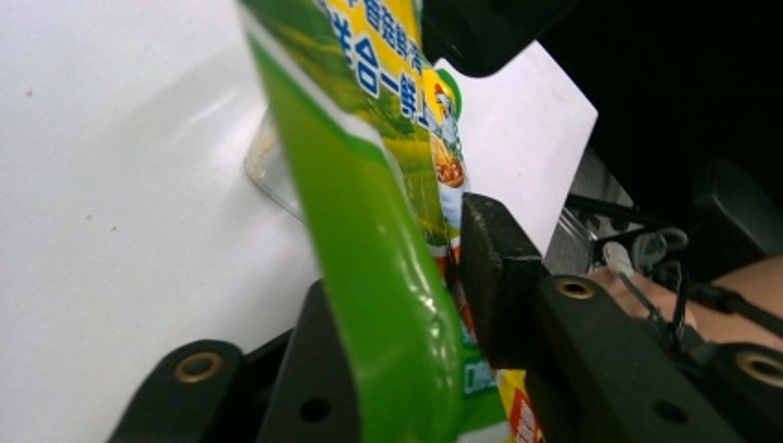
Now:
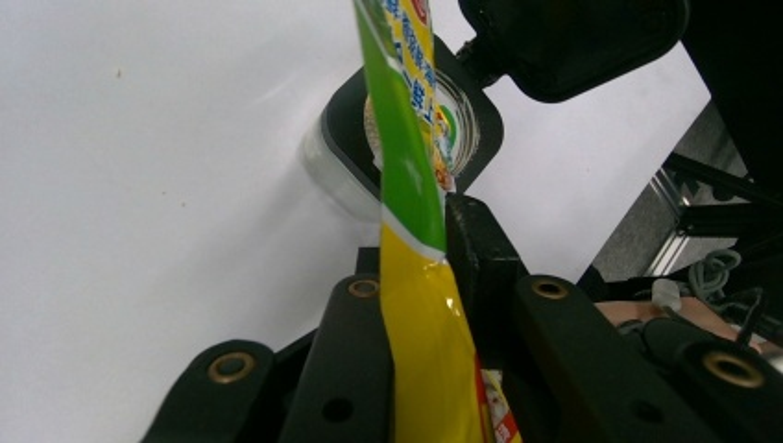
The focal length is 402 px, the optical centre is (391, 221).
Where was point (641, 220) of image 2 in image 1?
[562, 258]
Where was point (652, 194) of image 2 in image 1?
[565, 233]
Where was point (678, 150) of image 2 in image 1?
[575, 192]
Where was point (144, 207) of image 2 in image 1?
[65, 234]
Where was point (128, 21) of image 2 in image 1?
[41, 41]
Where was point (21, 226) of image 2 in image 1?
out of view
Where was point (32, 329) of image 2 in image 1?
out of view
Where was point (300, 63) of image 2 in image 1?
[236, 84]
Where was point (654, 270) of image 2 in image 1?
hidden
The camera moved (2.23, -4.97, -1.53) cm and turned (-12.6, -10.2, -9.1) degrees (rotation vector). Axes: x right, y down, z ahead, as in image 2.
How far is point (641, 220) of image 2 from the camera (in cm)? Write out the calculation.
Match in image 1: (562, 258)
Lens distortion: small
Without the rotation = (562, 258) rotated by (12.6, 10.2, 9.1) degrees = (652, 204)
Disparity in y = 204 − 220 = -16 px
Pixels from centre = 204 − 221 = -17 px
Depth = (focal length × move down − pixels from centre × move ahead) / disparity = (402 × (-4.97) − (-17) × (-1.53)) / (-16) = (-1997.94 − 26.01) / (-16) = -2023.95 / (-16) = 126.5 cm
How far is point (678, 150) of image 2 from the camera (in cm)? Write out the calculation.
Match in image 1: (575, 192)
Lens distortion: small
Without the rotation = (575, 192) rotated by (12.6, 10.2, 9.1) degrees = (689, 133)
Disparity in y = 133 − 150 = -17 px
Pixels from centre = 133 − 221 = -88 px
Depth = (focal length × move down − pixels from centre × move ahead) / disparity = (402 × (-4.97) − (-88) × (-1.53)) / (-17) = (-1997.94 − 134.64) / (-17) = -2132.58 / (-17) = 125.4 cm
